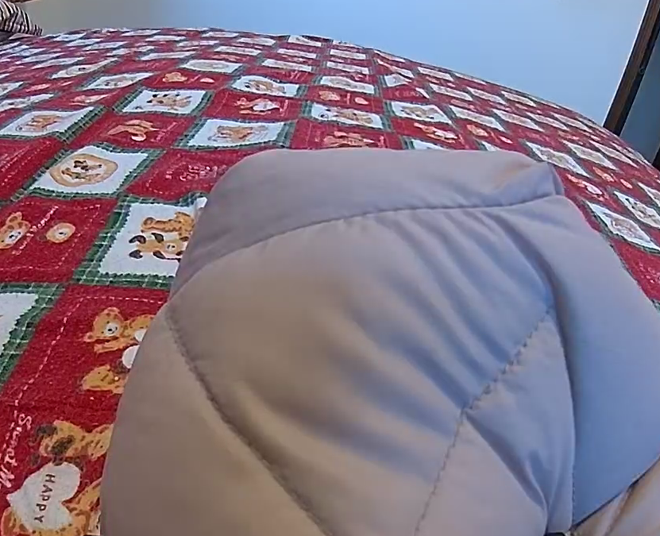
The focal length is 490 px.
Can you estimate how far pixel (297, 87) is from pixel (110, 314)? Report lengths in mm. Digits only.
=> 480
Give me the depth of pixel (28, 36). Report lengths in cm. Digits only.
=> 106.4
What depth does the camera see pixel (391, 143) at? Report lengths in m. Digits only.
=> 0.447
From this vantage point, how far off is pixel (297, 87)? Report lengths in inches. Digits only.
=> 24.0
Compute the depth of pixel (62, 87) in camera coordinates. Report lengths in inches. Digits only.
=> 20.9
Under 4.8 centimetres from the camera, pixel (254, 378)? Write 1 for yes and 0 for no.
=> 0
